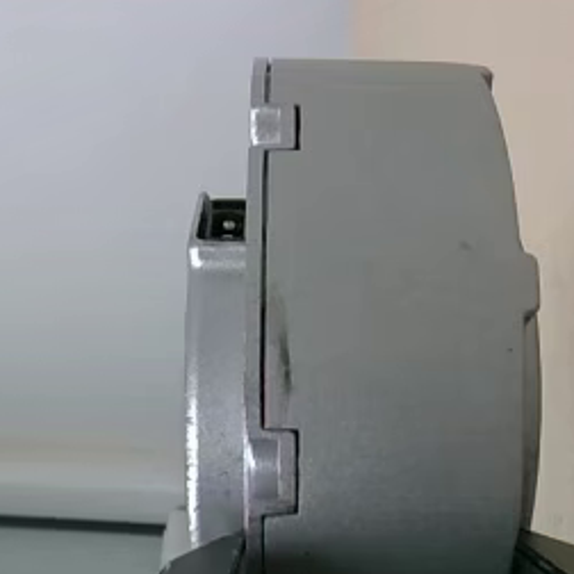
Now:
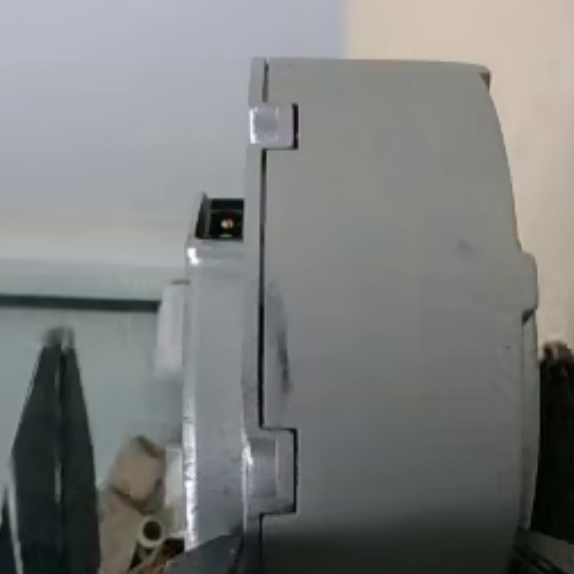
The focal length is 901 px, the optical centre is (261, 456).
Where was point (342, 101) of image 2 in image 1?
moved
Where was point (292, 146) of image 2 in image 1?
moved
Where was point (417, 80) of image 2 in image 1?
moved
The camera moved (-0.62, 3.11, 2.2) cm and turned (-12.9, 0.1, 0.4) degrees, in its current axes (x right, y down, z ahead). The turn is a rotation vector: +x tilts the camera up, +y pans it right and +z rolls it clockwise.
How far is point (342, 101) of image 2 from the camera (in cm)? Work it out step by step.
Match in image 1: it moved, so can't triangulate
Estimated depth ≈ 9.9 cm
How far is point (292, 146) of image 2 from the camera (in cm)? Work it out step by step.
Match in image 1: it moved, so can't triangulate
Estimated depth ≈ 9.5 cm
